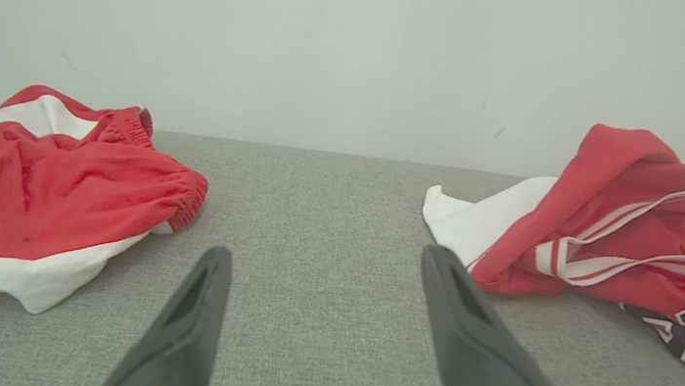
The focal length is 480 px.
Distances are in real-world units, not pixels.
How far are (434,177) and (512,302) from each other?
18.8cm

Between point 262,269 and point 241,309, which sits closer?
point 241,309

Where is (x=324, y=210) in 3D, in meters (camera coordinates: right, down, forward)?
(-0.013, 0.013, 0.357)

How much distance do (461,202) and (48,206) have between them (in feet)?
1.00

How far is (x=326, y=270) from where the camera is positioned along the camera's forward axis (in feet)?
0.95

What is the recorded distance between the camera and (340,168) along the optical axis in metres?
0.44

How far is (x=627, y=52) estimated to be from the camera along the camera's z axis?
0.64m

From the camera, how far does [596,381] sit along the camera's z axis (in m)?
0.24

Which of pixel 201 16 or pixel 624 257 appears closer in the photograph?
pixel 624 257

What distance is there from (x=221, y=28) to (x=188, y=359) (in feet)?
1.94

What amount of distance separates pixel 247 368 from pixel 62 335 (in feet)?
0.31

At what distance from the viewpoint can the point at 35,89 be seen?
0.39 meters

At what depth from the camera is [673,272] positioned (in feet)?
0.92

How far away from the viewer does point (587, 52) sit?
2.105 ft

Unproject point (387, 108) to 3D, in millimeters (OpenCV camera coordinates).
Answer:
(61, -112, 660)

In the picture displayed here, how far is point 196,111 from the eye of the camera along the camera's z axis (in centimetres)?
64.7

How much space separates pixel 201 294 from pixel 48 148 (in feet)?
0.97

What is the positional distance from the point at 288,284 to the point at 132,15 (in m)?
0.48

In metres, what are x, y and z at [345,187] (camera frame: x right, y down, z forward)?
(0.003, -0.004, 0.400)

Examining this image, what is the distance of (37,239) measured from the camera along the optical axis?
24.4cm

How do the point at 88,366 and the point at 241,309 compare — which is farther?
the point at 241,309

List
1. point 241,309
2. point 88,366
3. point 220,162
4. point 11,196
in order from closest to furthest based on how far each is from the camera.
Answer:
point 88,366 < point 241,309 < point 11,196 < point 220,162

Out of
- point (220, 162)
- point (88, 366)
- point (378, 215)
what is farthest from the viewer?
point (220, 162)
